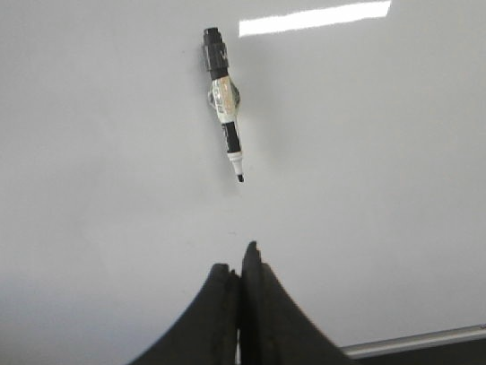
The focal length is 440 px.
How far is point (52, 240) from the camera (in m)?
0.45
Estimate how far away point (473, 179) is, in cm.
45.2
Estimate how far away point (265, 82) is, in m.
0.41
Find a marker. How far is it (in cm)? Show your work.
Position in the image: (222, 96)
Edges: (215, 28), (233, 166)
Size in the image = √((233 − 215)² + (166 − 28)²) = 139 px
Physical size ≈ 12.2 cm
Depth = focal length × physical size ÷ size in the image = 440 × 12.2 ÷ 139 = 38.6 cm
